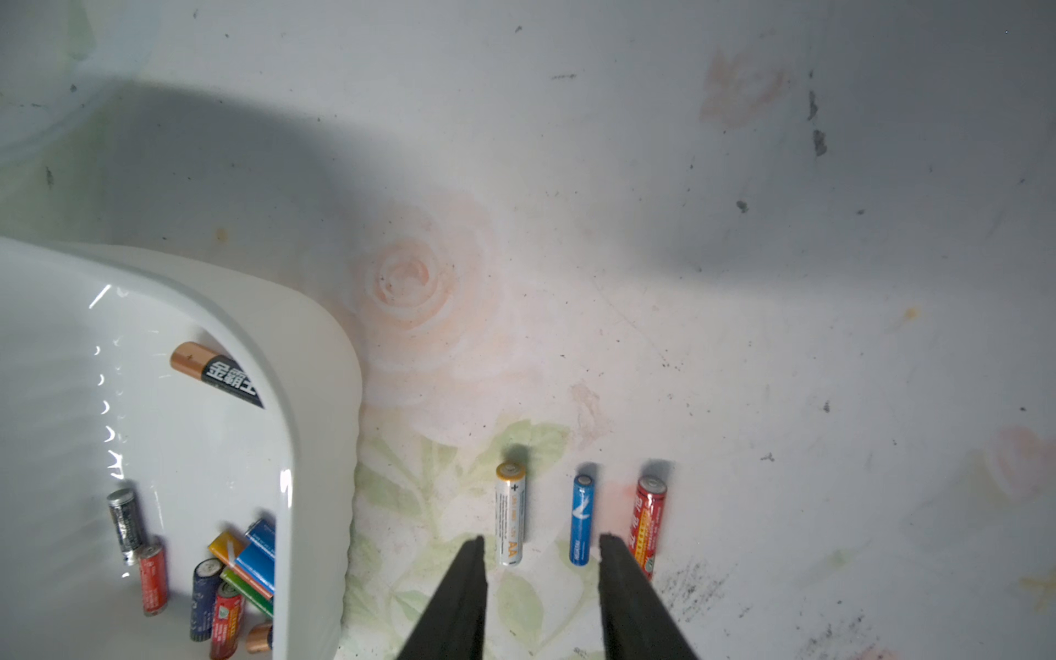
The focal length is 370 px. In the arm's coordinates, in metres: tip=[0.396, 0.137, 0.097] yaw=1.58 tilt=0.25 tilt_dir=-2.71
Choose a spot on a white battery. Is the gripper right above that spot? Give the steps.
White battery: pixel (510, 512)
Spot straight below the gripper: (551, 407)
Offset right in the image ≈ -0.018 m
Offset up in the image ≈ -0.047 m
Image right, in the arm's axes = (cos(yaw), sin(yaw)) = (cos(1.58), sin(1.58)) = (-0.009, 1.000)
Image up, in the arm's axes = (-sin(yaw), cos(yaw)) = (-1.000, -0.009)
Move = offset right × image right + offset up × image up = -0.018 × (-0.009, 1.000) + (-0.047) × (-1.000, -0.009) = (0.047, -0.018) m
Goal = tip + move = (0.396, 0.137) + (0.047, -0.018) = (0.443, 0.119) m
Length of the move = √(0.047² + (-0.018)²) = 0.050 m
Lined up (within 0.02 m)? 0.050 ≥ 0.02, so no
